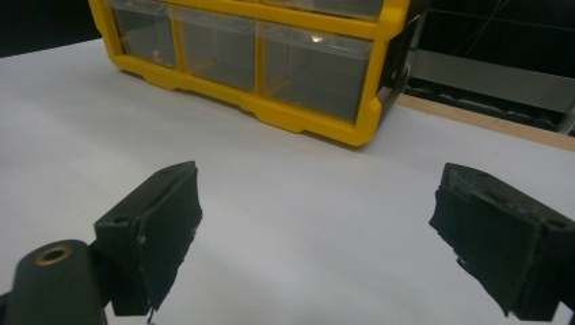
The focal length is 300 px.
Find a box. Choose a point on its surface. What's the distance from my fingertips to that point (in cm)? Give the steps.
Where the fingertips would meet: at (310, 179), depth: about 11.2 cm
Box: at (316, 61), depth: about 28.0 cm
Forward = object depth - fingertip depth = 28.0 - 11.2 = 16.8 cm
Right of the fingertips: about 1.9 cm
Down from the fingertips: about -10.2 cm
Distance = sqrt(forward^2 + right^2 + down^2) = sqrt(16.8^2 + 1.9^2 + (-10.2)^2) = 19.7 cm
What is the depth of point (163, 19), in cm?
35.2
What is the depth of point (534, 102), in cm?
145.0
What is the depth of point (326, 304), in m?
0.17
